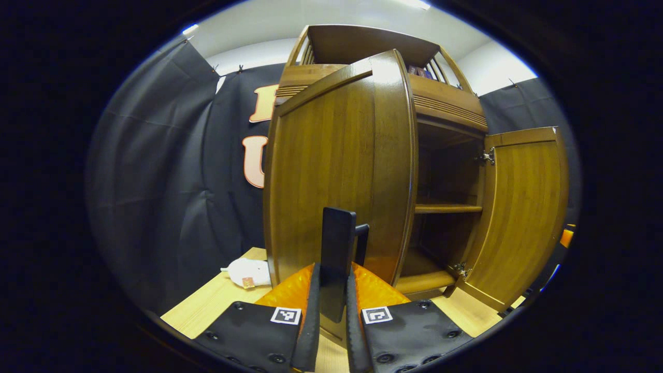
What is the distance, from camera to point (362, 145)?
16.5cm

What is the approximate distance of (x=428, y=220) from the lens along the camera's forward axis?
63.9 centimetres

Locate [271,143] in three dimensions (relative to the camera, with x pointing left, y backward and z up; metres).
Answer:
(0.125, -0.324, 0.110)

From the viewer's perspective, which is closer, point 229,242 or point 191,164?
point 191,164

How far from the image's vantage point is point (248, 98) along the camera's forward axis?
2.572ft

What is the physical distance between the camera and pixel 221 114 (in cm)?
78.1

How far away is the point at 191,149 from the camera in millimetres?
667

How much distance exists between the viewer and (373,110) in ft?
0.50

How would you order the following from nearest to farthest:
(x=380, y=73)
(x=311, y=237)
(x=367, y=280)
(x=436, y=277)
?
(x=367, y=280), (x=380, y=73), (x=311, y=237), (x=436, y=277)

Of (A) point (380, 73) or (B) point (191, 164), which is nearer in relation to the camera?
(A) point (380, 73)

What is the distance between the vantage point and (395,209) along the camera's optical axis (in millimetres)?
135

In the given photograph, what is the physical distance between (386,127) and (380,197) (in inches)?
2.96

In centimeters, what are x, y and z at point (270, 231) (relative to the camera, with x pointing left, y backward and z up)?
(12.8, -32.9, -10.2)

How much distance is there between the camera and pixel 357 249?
15.0 cm

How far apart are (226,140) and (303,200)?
906mm

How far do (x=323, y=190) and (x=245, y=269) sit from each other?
1.505 feet

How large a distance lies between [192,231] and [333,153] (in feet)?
3.12

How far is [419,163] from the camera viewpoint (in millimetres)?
644

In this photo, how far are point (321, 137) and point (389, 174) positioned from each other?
0.12m

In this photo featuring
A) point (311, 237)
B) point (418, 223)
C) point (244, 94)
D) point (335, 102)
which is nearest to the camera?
point (335, 102)

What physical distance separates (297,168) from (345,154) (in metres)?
0.11

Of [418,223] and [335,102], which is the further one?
[418,223]

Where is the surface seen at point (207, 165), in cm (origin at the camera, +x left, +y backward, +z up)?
(71.3, -76.6, 16.2)
